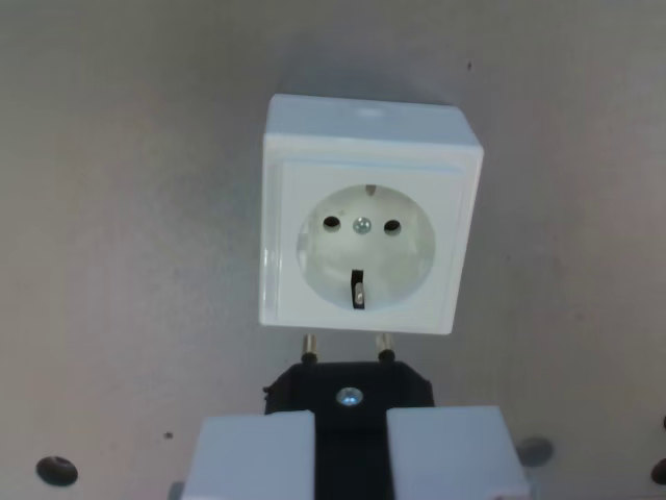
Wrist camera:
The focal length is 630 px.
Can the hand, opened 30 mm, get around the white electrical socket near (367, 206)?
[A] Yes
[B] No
[B]

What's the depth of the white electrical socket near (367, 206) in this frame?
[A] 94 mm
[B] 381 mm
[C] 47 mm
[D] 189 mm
[D]

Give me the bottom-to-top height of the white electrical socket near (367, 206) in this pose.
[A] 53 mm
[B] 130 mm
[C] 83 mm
[A]

